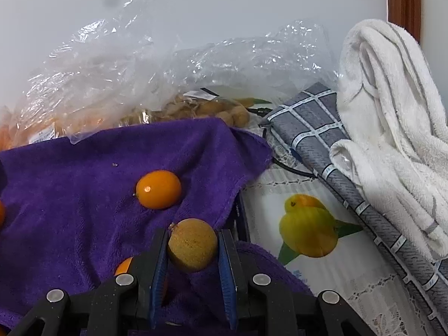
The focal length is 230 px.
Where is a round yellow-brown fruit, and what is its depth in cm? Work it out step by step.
Position in the image: (193, 250)
Endpoints: (188, 218), (196, 271)
Span in the image = sqrt((196 - 188)**2 + (271 - 218)**2) = 54 px
Physical span ~ 2.6 cm
Distance = focal length * physical span / span in the image = 230 * 2.6 / 54 = 11.1 cm
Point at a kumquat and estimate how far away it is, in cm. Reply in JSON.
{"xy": [159, 189], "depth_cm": 17.6}
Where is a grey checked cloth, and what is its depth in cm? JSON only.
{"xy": [382, 224], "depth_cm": 12.5}
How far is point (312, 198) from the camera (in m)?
0.186
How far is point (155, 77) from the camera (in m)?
0.238
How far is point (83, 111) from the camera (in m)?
0.256
